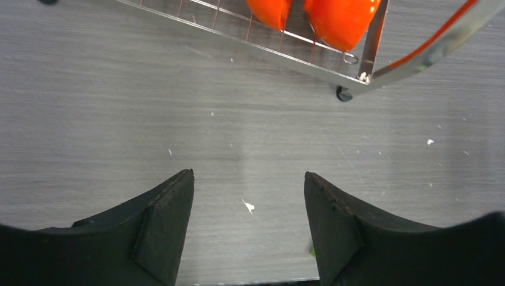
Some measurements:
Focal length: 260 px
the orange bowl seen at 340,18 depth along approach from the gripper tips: 0.158 metres
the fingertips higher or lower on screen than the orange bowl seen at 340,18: lower
